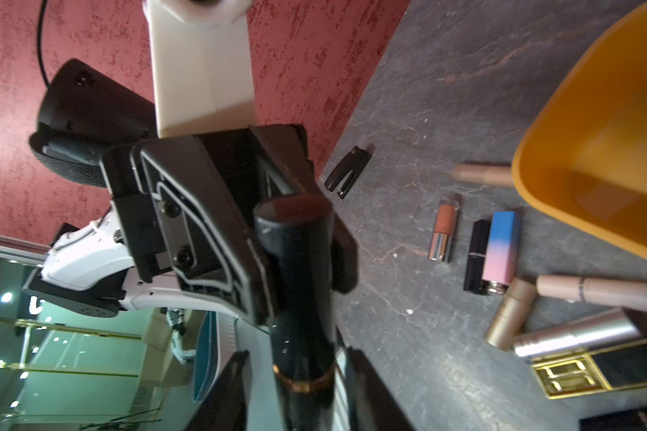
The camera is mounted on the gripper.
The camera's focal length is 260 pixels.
<question>Compute the distance between the fingertips and the pale pink tube @ (573,287). Answer in centimetres. Answer in JSON.</question>
<answer>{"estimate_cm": 25.8}</answer>
